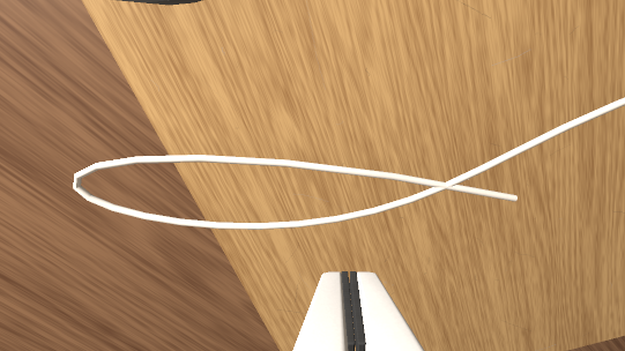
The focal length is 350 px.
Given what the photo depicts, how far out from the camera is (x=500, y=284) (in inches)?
7.88

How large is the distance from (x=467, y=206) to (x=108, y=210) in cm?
18.2

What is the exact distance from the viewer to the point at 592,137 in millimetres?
164

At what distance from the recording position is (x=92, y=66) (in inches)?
5.74

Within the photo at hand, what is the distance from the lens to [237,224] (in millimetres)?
176

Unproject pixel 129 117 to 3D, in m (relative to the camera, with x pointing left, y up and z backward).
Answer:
(0.081, 0.026, -0.155)

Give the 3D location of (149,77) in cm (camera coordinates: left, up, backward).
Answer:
(6.9, 4.2, -14.8)

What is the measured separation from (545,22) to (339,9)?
8.7cm

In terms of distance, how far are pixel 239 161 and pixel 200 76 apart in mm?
40

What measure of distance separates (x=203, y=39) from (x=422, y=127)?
10.3 cm

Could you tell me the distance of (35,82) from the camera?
14.8 cm

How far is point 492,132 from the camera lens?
16.1 centimetres

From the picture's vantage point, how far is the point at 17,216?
0.573 ft

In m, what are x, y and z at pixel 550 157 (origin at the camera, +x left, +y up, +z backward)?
(-0.116, 0.009, -0.167)

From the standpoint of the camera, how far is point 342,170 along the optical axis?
16.4cm

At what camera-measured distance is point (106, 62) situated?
145 mm

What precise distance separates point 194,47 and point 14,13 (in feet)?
0.23

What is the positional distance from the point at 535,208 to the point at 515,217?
0.035 feet
